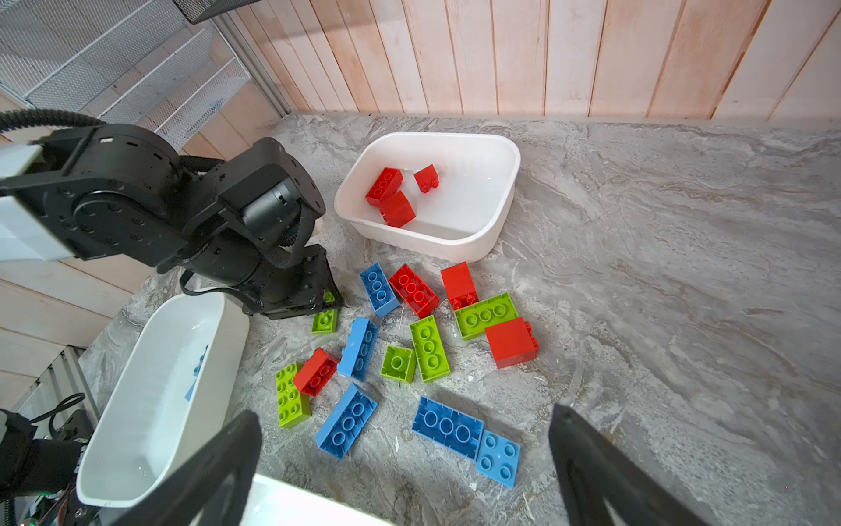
Q: Give me the depth of the white shallow plastic tub at (454,246). Use a full sentence.
A: The camera sees the white shallow plastic tub at (454,246) at a depth of 12.8 in.
Q: How far does the dozen studded bricks at (429,341) sit from the gripper fingertips? Use a full sentence.
A: From the end effector fingertips to the dozen studded bricks at (429,341) it is 9.5 in.
Q: Should you shift left or right to be lined up with the white shallow plastic tub at (454,246)? Use a full sentence.
A: To grasp the white shallow plastic tub at (454,246), the jaws have to slide right.
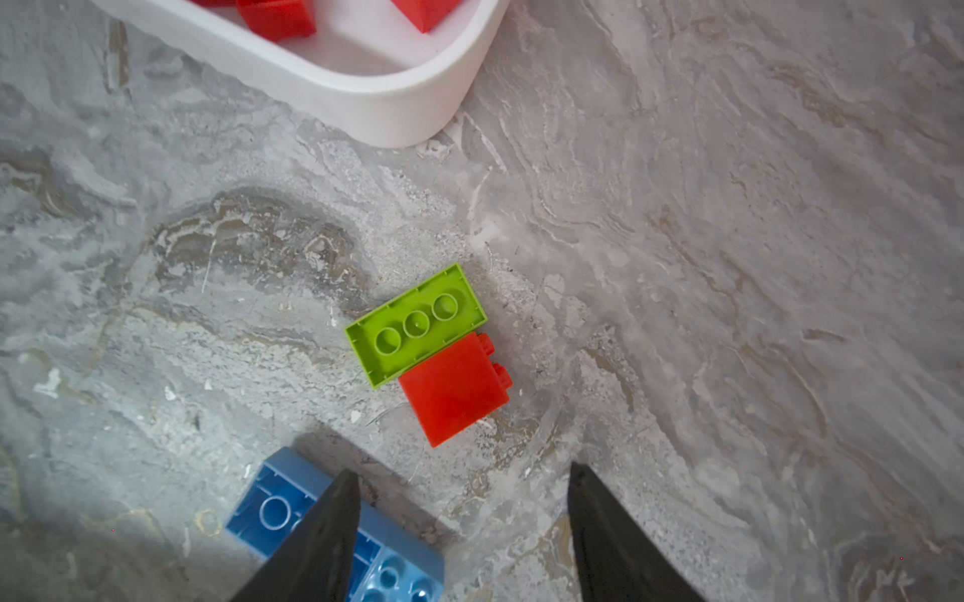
Q: Give me the depth of the lime-green brick at (415,324). Use a full sentence.
A: The camera sees the lime-green brick at (415,324) at a depth of 6.7 in.
Q: How far does the red brick at (454,389) sit from the gripper fingertips? Use a full sentence.
A: From the end effector fingertips to the red brick at (454,389) it is 2.1 in.
Q: Should you shift left or right to be lined up with the lime-green brick at (415,324)? Use a full sentence.
A: To grasp the lime-green brick at (415,324), the jaws have to slide left.
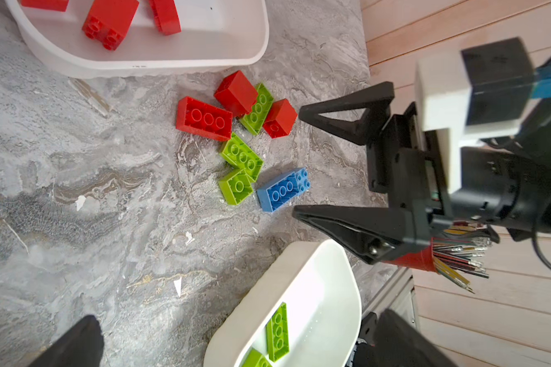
Q: Give me the depth of the small red brick at (280,118). Use a full sentence.
A: The camera sees the small red brick at (280,118) at a depth of 15.0 in.
Q: How far does the long red brick at (203,119) sit from the gripper fingertips? Use a full sentence.
A: From the end effector fingertips to the long red brick at (203,119) it is 9.7 in.
Q: Should you shift left or right to be lined up with the loose bricks at (242,156)? Use a full sentence.
A: To grasp the loose bricks at (242,156), the jaws have to slide right.
